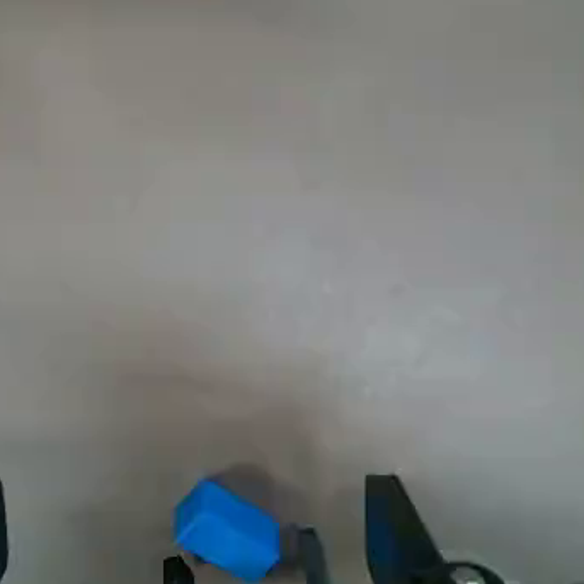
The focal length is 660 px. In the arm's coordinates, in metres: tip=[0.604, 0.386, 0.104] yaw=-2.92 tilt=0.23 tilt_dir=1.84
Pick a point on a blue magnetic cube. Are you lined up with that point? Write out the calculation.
Blue magnetic cube: at (222, 530)
Going straight down, the gripper lands at: (201, 310)
Gap right in the image ≈ 0.006 m
Gap up in the image ≈ -0.078 m
Image right, in the arm's axes = (cos(yaw), sin(yaw)) = (cos(-2.92), sin(-2.92)) = (-0.976, -0.220)
Image up, in the arm's axes = (-sin(yaw), cos(yaw)) = (0.220, -0.976)
Move = gap right × image right + gap up × image up = 0.006 × (-0.976, -0.220) + (-0.078) × (0.220, -0.976) = (-0.023, 0.075) m
New position = tip + move = (0.604, 0.386) + (-0.023, 0.075) = (0.581, 0.461) m
Distance to move = √((-0.023)² + 0.075²) = 0.078 m
Lined up (within 0.02 m)? 0.078 ≥ 0.02, so no
